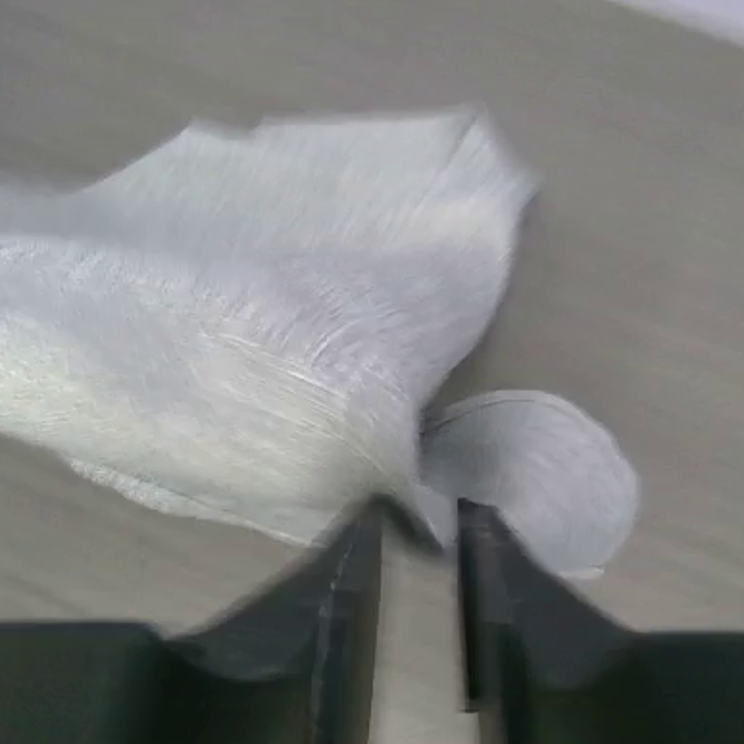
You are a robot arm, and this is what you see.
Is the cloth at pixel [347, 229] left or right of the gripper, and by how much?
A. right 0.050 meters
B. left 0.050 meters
B

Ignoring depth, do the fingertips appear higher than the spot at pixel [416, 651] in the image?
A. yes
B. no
A

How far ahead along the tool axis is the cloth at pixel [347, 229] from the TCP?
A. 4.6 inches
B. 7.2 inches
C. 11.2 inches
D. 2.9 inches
C

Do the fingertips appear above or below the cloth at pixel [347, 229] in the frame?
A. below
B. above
A

